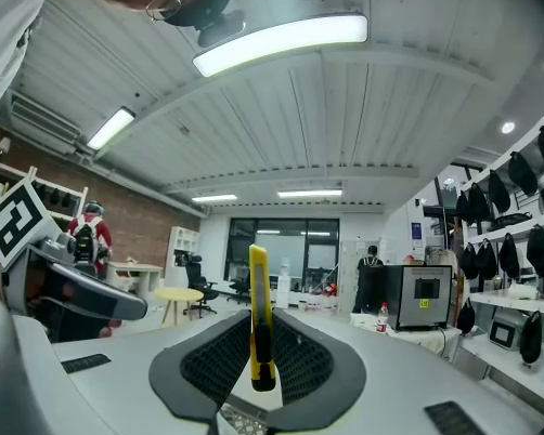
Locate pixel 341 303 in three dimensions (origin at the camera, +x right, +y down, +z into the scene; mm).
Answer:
(1624, 1935, 3312)

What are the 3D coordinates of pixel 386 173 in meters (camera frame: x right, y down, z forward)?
(1.918, -0.759, 2.451)

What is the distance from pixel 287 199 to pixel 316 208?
861 millimetres

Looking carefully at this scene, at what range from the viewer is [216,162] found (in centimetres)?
286.3

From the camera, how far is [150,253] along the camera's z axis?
3.56m

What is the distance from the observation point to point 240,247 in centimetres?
491.1

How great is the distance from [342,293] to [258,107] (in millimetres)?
3854

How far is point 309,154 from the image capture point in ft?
8.20

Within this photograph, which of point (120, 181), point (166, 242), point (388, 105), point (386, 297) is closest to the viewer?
point (386, 297)

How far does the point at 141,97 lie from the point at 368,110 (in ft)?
8.57

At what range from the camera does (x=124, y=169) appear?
281.9cm

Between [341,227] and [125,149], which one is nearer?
[125,149]

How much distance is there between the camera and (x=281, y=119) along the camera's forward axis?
6.192 ft

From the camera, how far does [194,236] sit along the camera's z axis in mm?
4966

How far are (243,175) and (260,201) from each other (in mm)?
1633

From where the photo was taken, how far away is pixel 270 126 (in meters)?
2.01

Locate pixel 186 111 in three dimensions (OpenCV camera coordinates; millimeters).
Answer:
(-1036, -1348, 1724)

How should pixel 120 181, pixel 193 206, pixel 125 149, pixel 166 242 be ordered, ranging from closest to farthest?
pixel 125 149 → pixel 120 181 → pixel 166 242 → pixel 193 206

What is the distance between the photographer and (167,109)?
1.41 metres

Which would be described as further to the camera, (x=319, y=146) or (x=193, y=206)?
(x=193, y=206)

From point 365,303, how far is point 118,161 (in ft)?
15.38

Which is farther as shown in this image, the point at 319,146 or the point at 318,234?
the point at 318,234

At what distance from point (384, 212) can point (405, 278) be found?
3699 millimetres
